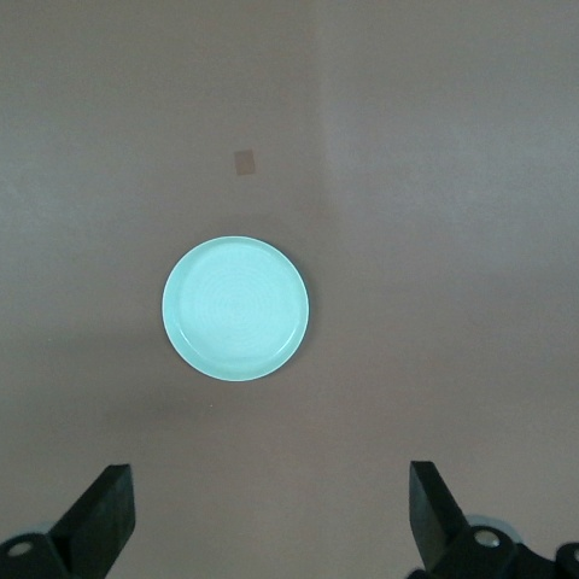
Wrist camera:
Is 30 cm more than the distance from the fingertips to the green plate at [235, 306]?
No

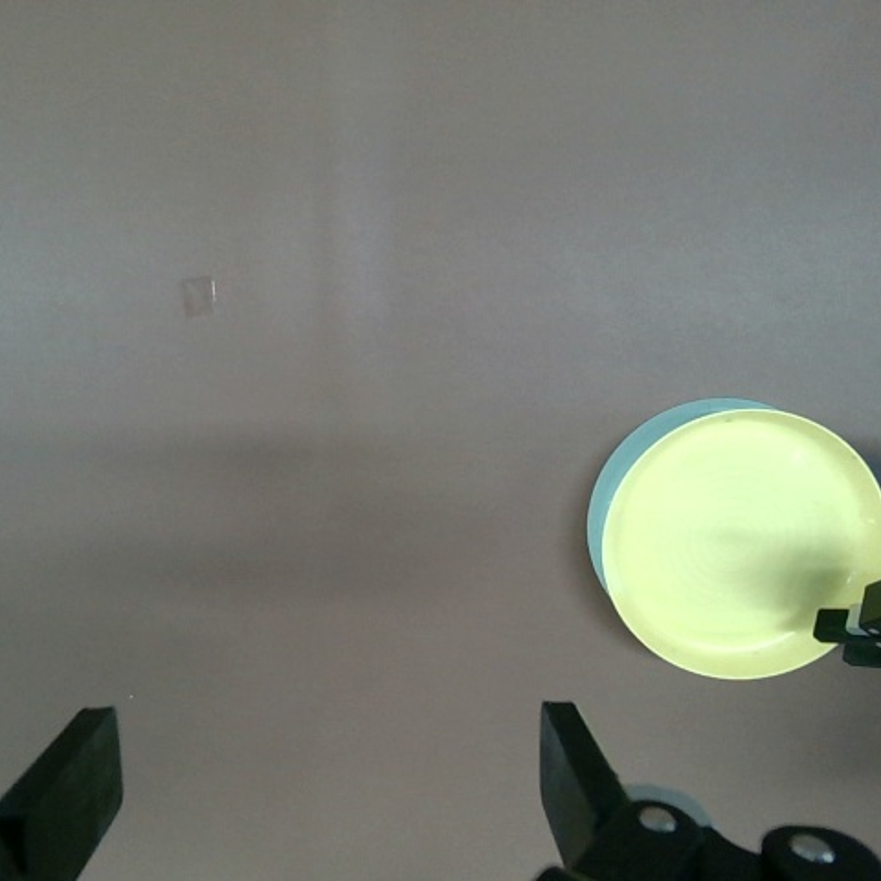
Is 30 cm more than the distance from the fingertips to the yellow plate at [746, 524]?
No

